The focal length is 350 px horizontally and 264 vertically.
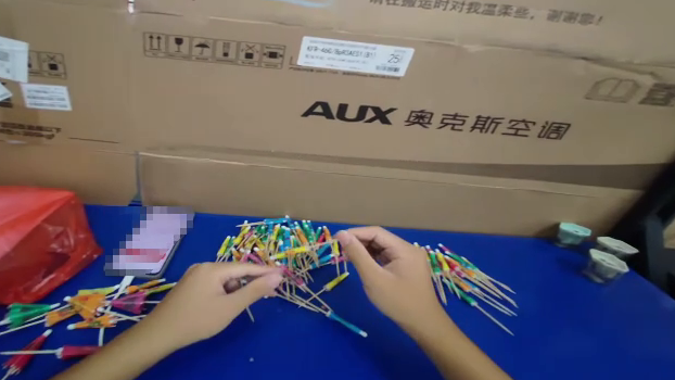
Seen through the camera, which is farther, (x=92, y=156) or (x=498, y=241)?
(x=498, y=241)

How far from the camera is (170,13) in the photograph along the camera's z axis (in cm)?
34.0

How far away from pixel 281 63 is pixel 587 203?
23.76 inches

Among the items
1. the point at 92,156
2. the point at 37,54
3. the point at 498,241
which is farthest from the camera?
the point at 498,241

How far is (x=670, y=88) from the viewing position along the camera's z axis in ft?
1.867

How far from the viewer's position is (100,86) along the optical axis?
15.45 inches

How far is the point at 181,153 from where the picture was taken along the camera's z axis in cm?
49.8

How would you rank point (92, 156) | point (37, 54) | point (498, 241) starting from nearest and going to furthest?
point (37, 54) → point (92, 156) → point (498, 241)

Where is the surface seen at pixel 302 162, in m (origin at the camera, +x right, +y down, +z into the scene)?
(-0.055, -0.057, 0.543)

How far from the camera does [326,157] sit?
550mm

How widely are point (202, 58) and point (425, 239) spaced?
526 millimetres

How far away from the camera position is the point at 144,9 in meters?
0.330

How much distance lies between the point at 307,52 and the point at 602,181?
0.573 metres

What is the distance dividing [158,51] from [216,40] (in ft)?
0.257

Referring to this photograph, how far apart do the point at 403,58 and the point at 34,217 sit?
0.572 m

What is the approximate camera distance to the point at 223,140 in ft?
1.621

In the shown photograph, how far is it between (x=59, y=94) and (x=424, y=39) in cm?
50.6

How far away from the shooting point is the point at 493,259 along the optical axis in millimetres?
669

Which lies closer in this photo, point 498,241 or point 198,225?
point 198,225

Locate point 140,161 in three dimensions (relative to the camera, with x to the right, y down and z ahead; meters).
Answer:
(-0.308, -0.054, 0.496)

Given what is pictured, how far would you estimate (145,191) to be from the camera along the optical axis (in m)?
0.546

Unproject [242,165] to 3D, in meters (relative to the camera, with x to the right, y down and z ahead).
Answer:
(-0.149, -0.049, 0.526)
